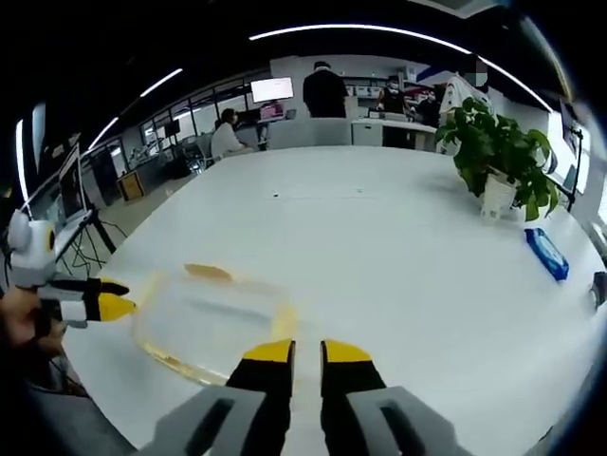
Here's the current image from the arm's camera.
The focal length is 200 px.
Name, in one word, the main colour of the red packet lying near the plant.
Blue
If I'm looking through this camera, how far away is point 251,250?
Maybe 33.3 cm.
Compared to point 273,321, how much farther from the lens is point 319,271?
About 5.6 cm.
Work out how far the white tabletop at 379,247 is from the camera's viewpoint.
The white tabletop at 379,247 sits about 30.6 cm away.
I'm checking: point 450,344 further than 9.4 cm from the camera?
Yes
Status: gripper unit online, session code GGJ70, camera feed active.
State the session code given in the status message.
The session code is GGJ70.
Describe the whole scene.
A large white table fills the view, with a potted plant and a small packet on its right side and a rectangle marked out in tape on its left. Black gripper fingers with yellow tips reach in from the bottom, and another yellow-tipped gripper is on the left. Behind the table, several people are in an office-like room with long ceiling lights.
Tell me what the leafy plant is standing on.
The leafy plant is standing on the white table.
